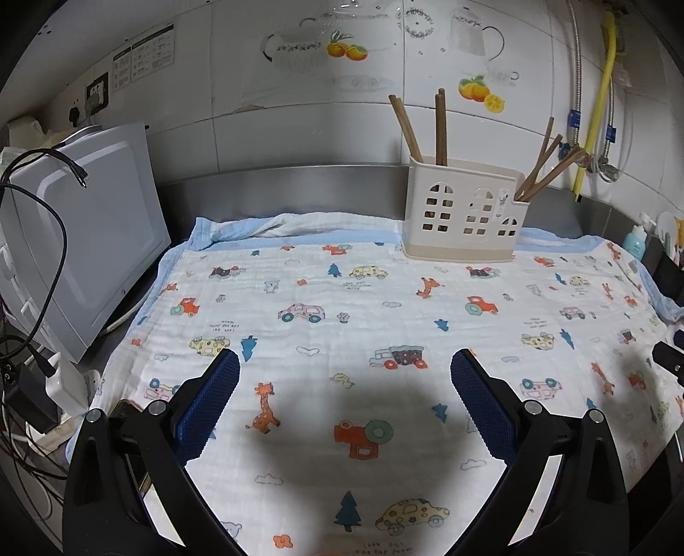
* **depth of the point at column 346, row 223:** 0.43 meters
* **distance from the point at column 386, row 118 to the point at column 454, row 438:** 0.45 meters
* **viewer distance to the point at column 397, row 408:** 0.20 meters
